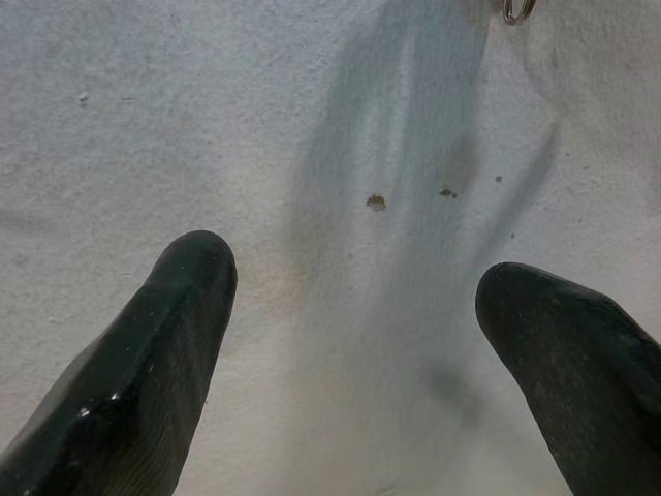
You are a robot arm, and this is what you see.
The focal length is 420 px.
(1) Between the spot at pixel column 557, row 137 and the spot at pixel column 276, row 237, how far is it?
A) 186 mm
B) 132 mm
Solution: B
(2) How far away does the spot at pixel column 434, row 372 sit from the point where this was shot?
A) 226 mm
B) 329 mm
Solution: A
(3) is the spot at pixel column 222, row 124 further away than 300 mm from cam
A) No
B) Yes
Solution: A
